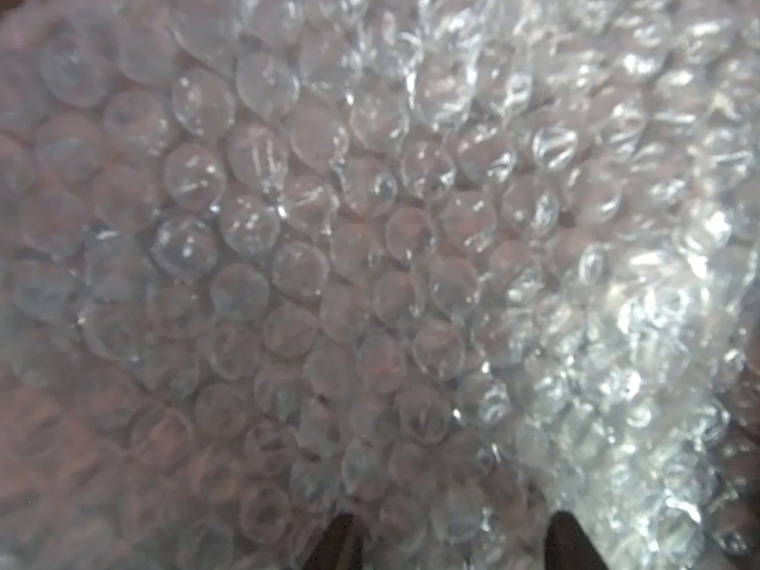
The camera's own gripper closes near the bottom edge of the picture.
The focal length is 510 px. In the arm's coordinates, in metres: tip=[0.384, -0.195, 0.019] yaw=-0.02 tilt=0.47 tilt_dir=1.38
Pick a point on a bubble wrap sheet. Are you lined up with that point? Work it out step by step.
Bubble wrap sheet: pixel (450, 209)
Where the gripper would land: (451, 530)
Error right in the picture: about 0.000 m
Error up in the picture: about 0.058 m
Picture right, in the arm's axes = (cos(yaw), sin(yaw)) = (cos(-0.02), sin(-0.02)) = (1.000, -0.020)
Picture up, in the arm's axes = (-sin(yaw), cos(yaw)) = (0.020, 1.000)
Move = error right * picture right + error up * picture up = 0.000 * (1.000, -0.020) + 0.058 * (0.020, 1.000) = (0.001, 0.058) m
Target = tip + move = (0.384, -0.195) + (0.001, 0.058) = (0.385, -0.137) m
Distance to move = sqrt(0.001^2 + 0.058^2) = 0.058 m
Lined up (within 0.02 m)? 0.058 >= 0.02, so no
